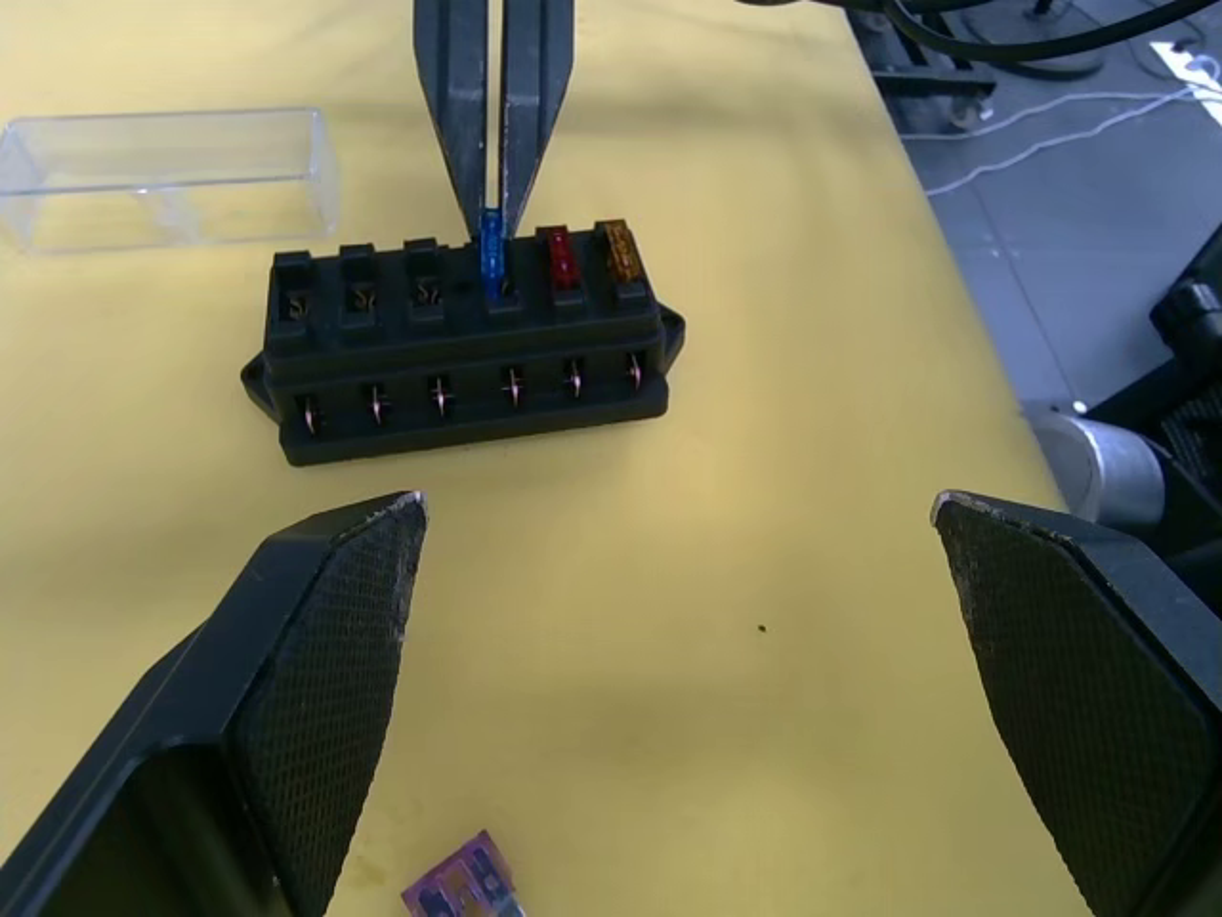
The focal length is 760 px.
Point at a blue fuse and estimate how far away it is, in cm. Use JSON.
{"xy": [489, 224], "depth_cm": 16.7}
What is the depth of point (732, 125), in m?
0.287
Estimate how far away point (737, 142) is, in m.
0.281
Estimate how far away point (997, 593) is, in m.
0.086
